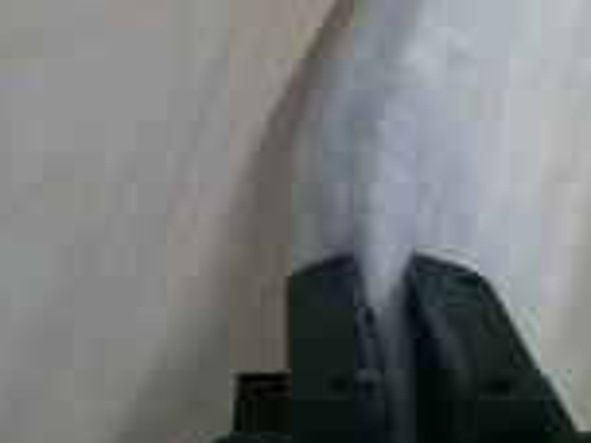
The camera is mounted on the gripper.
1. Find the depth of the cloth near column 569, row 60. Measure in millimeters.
147
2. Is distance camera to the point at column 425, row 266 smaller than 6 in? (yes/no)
yes
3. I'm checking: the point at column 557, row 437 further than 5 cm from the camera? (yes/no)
yes
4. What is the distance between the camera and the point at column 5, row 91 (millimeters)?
139
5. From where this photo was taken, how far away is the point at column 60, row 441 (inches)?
4.6
